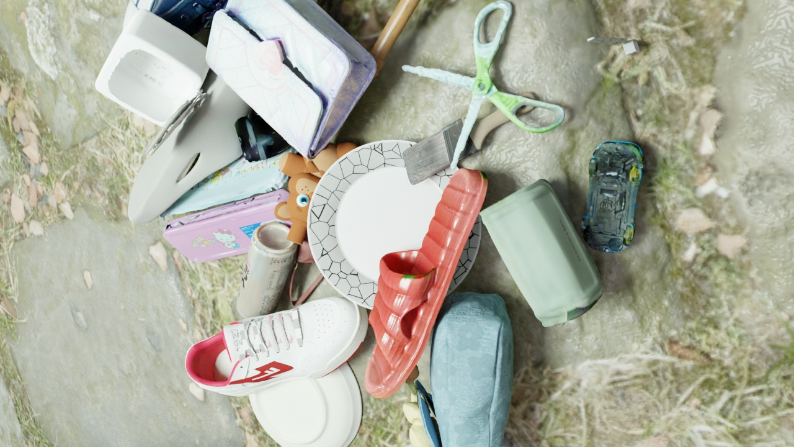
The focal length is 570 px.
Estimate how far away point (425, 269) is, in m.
0.541
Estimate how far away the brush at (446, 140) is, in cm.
58.1
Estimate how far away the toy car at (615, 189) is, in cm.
53.5
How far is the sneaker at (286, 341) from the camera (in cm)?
68.4
